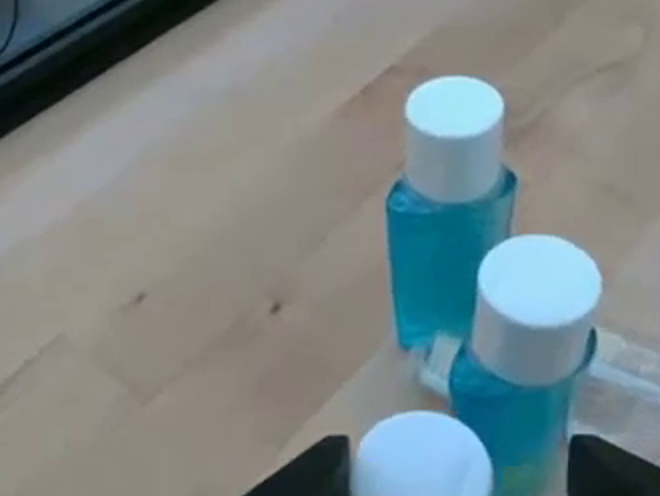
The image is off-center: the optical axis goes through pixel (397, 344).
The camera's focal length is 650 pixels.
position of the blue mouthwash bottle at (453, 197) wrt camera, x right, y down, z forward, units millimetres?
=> 13, -35, 154
